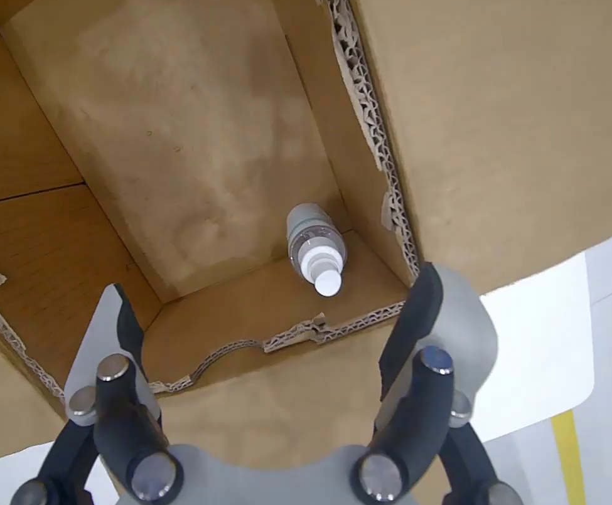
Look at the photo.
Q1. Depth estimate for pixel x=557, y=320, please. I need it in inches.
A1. 14.8 in

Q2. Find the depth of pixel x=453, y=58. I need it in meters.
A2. 0.124 m

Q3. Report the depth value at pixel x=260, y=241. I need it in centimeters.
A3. 30.7 cm

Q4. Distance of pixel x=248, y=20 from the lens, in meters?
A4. 0.241 m

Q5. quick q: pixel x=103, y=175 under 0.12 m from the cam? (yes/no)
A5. no

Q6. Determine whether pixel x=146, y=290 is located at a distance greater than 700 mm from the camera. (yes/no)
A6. no

